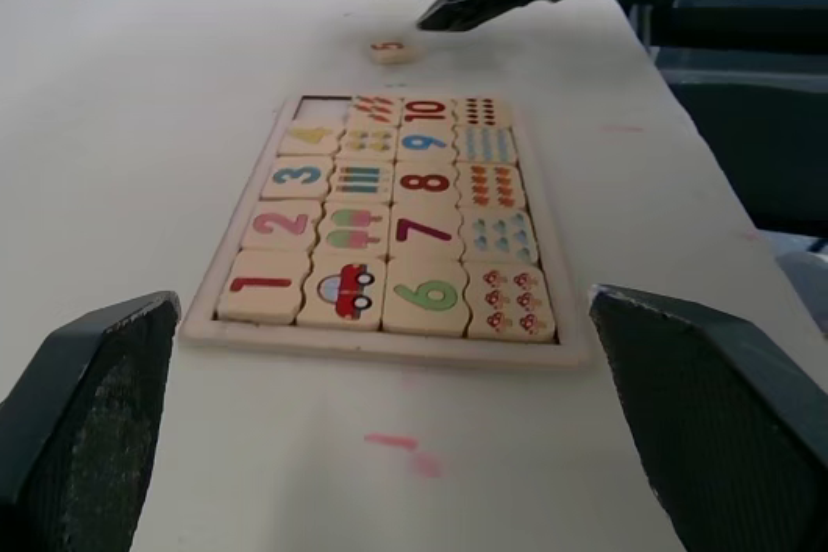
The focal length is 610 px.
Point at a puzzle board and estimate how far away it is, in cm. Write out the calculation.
Location: (392, 236)
Edges: (234, 213), (557, 238)
Span in pixels = sqrt((557 - 234)^2 + (238 - 213)^2) = 324 px
Real span: about 13.2 cm
Distance = focal length * real span / span in pixels = 610 * 13.2 / 324 = 24.9 cm
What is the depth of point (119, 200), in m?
0.279
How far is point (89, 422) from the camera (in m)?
0.068
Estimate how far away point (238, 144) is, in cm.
31.8
